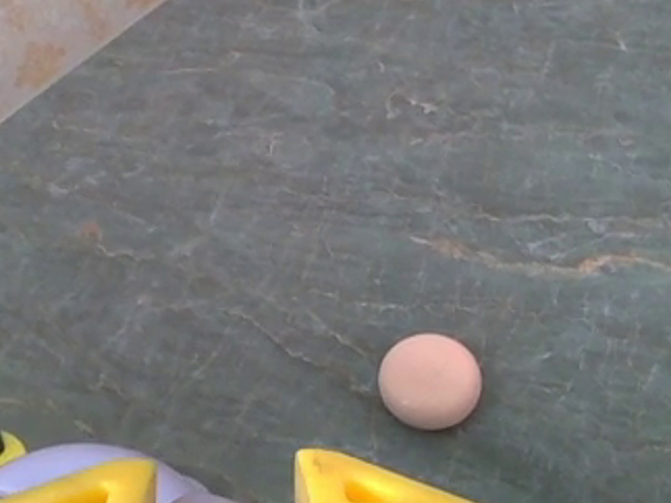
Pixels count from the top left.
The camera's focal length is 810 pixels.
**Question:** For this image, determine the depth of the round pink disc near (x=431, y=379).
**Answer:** That's 39.4 cm.

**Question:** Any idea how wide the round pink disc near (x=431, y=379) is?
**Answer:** Something like 4.8 cm.

